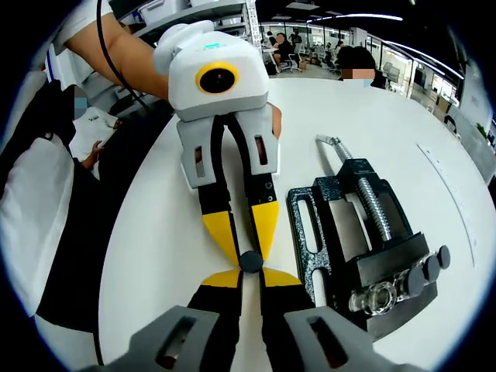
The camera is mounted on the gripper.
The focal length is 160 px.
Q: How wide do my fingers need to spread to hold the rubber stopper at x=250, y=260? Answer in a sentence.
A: A grasp on the rubber stopper at x=250, y=260 requires a jaw opening of about 18 mm.
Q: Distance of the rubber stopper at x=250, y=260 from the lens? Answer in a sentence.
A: The camera is separated from the rubber stopper at x=250, y=260 by 118 mm.
